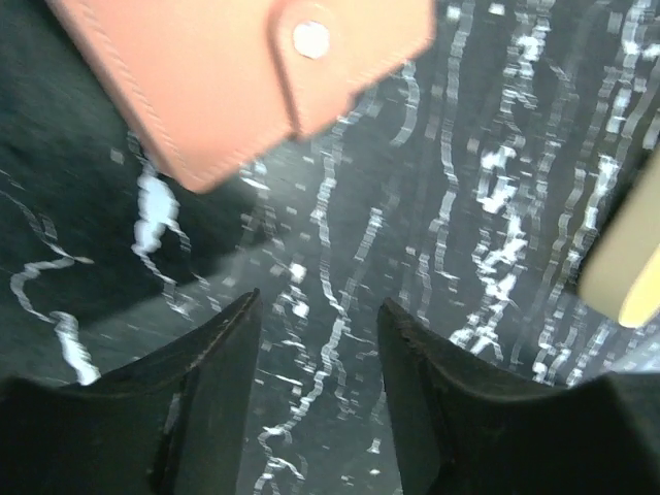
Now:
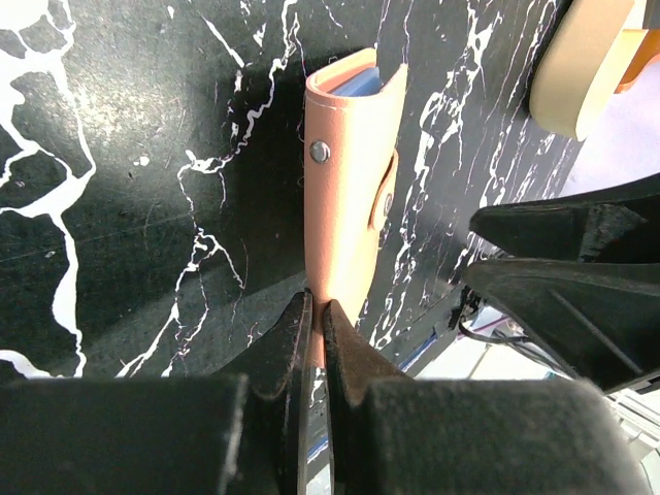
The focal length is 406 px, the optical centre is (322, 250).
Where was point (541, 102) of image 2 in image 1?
[589, 295]
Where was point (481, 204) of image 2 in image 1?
[536, 369]
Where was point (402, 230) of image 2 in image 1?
hidden
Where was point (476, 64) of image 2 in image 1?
[501, 299]
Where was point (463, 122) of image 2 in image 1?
[495, 333]
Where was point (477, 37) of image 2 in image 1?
[498, 287]
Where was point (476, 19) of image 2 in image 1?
[494, 279]
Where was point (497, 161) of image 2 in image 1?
[549, 337]
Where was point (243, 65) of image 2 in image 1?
[299, 383]
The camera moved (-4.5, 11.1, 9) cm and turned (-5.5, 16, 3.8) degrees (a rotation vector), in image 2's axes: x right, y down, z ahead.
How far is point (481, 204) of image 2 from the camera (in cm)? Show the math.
In image 1: (536, 369)
Lens distortion: small
Corrected for the turn = (536, 369) rotated by (5.5, -16, -3.8) degrees = (409, 309)
Disparity in y = 309 - 204 = 105 px
Pixels from centre = 309 - 250 = 59 px
Depth = (focal length × move down - pixels from centre × move ahead) / disparity = (406 × 11.1 - 59 × 9) / 105 = (4506.6 - 531) / 105 = 3975.6 / 105 = 37.9 cm
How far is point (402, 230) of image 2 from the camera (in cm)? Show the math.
In image 1: hidden, so can't triangulate
Estimated depth ≈ 26.8 cm
